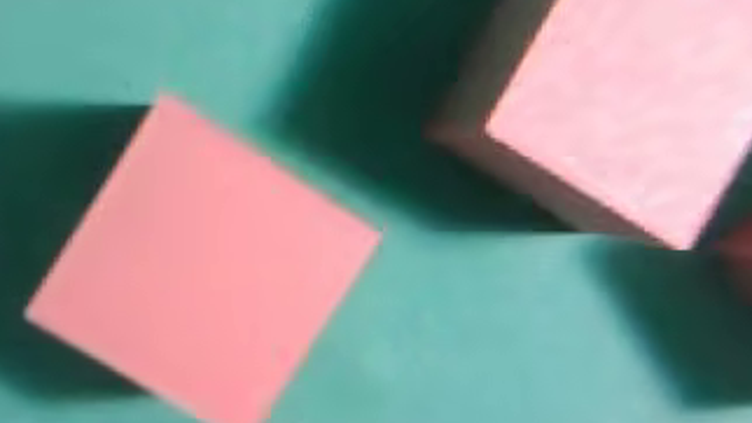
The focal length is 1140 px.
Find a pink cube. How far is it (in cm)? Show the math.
Position in the image: (622, 80)
Opposite edges: (500, 5), (745, 146)
Apparent span = sqrt((745 - 500)^2 + (146 - 5)^2) = 283 px
Real span ≈ 3.6 cm
Depth = focal length * real span / apparent span = 1140 * 3.6 / 283 = 14.5 cm
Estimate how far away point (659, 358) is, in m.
0.175
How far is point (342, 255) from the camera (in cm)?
13.2
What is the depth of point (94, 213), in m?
0.127
